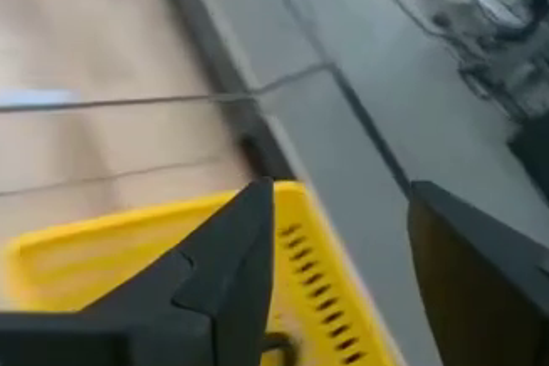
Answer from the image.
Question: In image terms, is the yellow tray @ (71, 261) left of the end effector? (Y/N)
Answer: Y

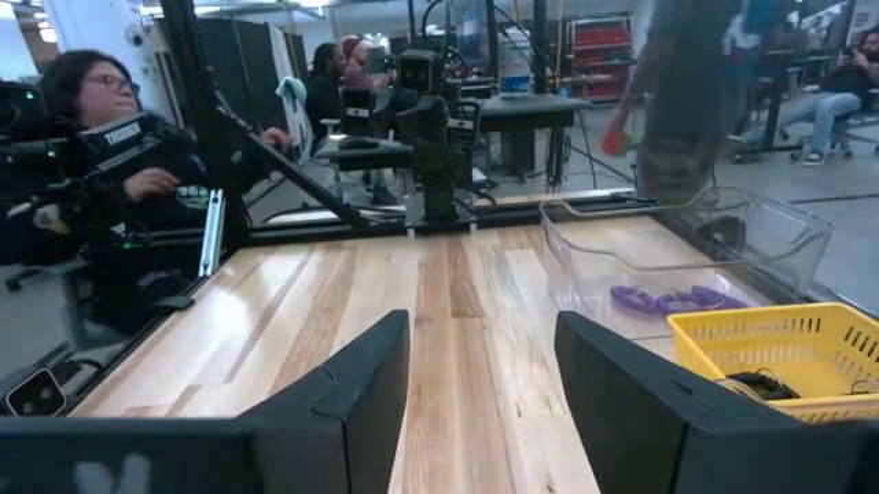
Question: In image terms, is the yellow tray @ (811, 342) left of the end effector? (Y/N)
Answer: N

